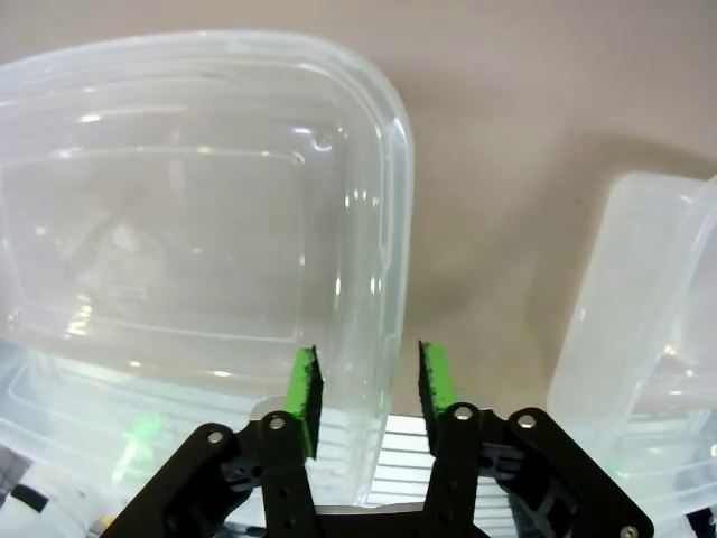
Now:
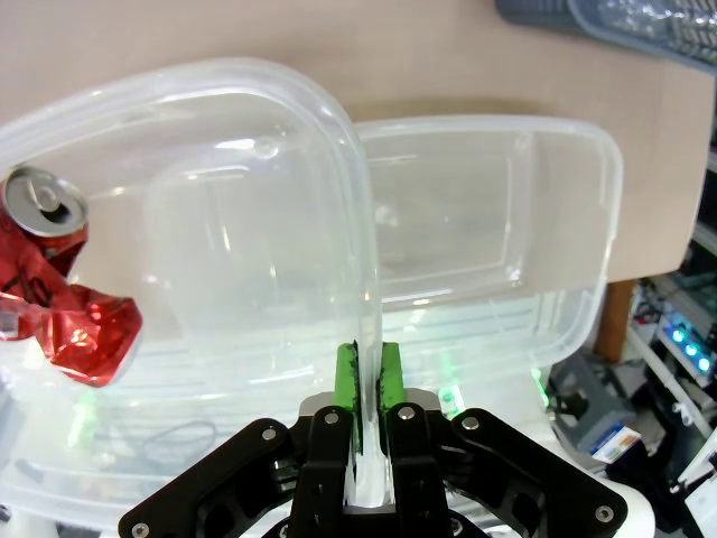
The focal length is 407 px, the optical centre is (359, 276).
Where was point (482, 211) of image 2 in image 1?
out of view
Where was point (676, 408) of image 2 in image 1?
[714, 521]
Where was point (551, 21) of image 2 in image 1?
out of view
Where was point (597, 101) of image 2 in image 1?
out of view
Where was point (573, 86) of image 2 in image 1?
out of view
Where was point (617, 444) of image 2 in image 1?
out of view
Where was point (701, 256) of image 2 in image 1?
out of view
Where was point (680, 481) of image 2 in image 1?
out of view
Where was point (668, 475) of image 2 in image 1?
out of view
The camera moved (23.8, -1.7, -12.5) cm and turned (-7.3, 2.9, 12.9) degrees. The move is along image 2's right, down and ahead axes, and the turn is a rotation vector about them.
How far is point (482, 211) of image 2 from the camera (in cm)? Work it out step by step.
Same point in image 1: out of view, so can't triangulate
Depth ≈ 35.2 cm
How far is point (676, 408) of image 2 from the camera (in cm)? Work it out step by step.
Same point in image 1: (714, 521)
Lens distortion: too large to triangulate
Depth ≈ 113.2 cm
